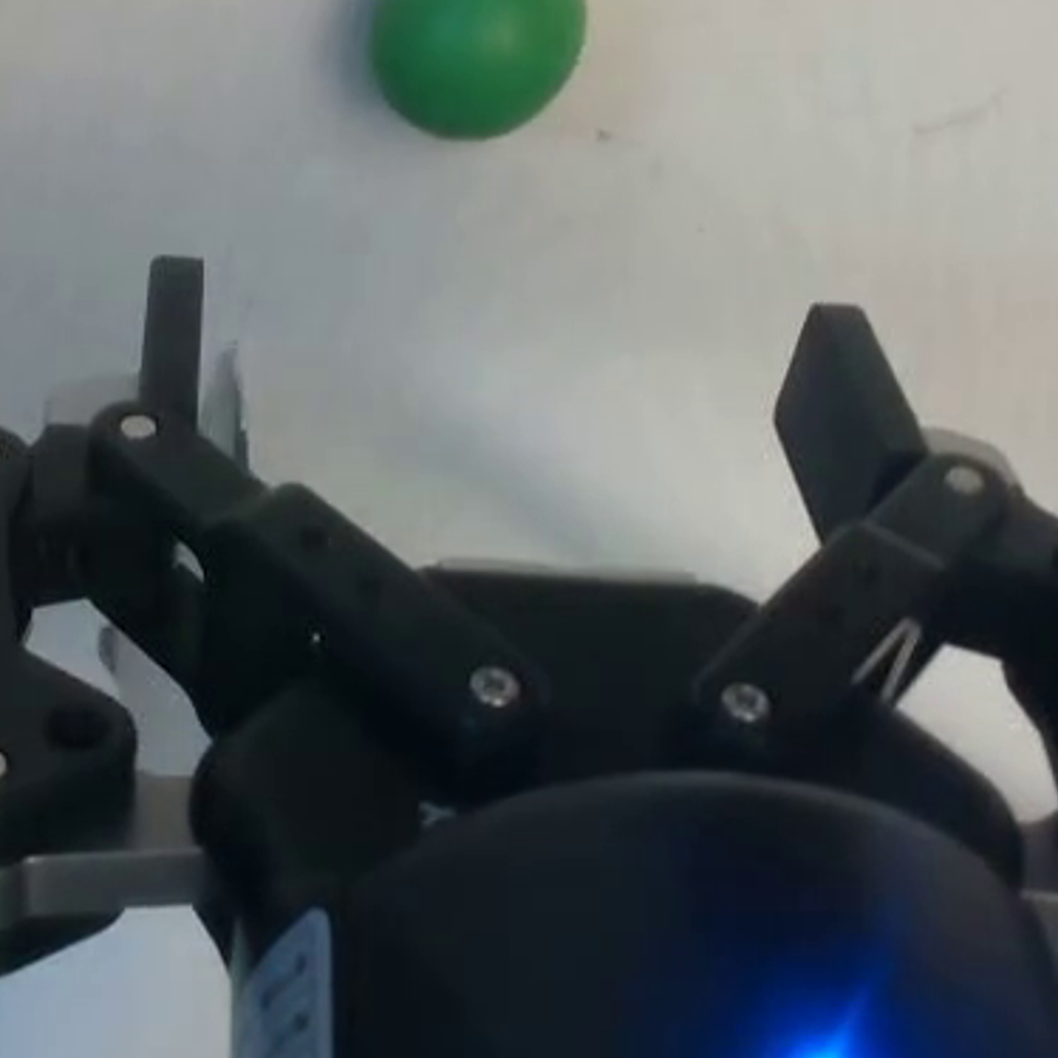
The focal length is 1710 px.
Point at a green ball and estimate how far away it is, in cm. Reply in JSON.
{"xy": [482, 4], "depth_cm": 32.4}
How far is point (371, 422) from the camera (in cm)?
43.1
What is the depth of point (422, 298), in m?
0.41
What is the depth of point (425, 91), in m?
0.34
